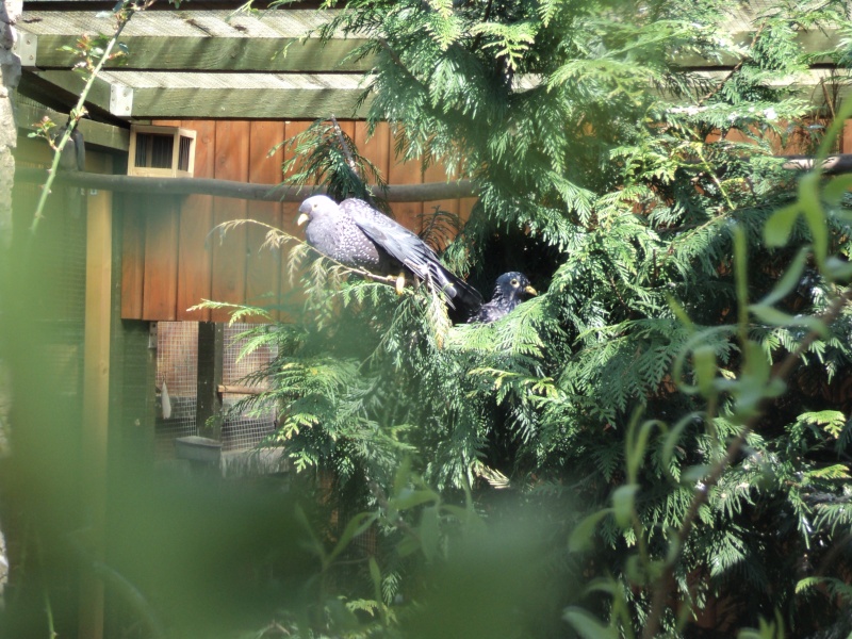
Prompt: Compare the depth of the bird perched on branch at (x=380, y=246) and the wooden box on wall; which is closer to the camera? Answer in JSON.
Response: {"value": "bird perched on branch"}

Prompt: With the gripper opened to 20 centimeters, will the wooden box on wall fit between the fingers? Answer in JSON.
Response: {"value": true}

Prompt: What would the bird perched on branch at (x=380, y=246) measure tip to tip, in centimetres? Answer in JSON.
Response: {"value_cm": 37}

